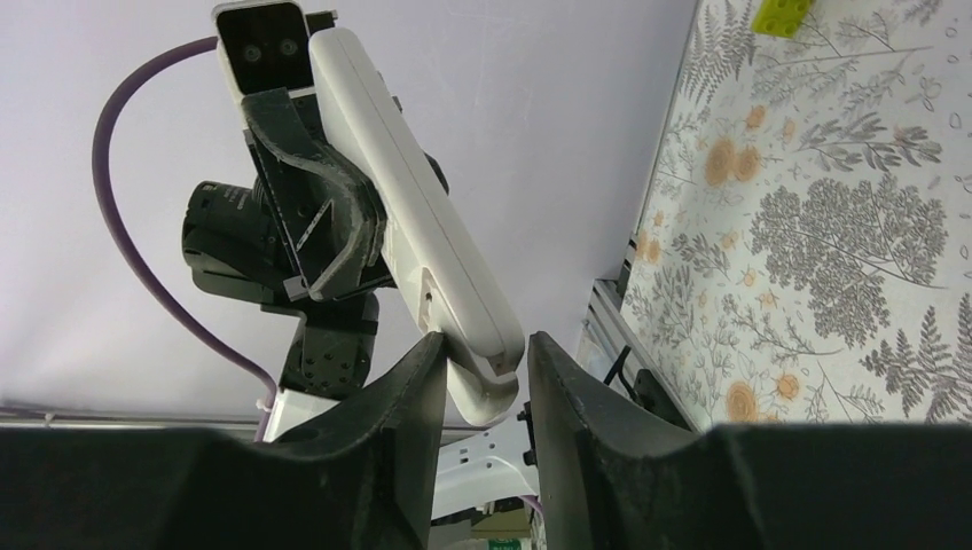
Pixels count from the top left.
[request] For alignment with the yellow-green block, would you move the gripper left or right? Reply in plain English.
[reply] With the gripper as reference, the yellow-green block sits to the right.
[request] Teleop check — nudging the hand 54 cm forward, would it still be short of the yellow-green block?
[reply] no
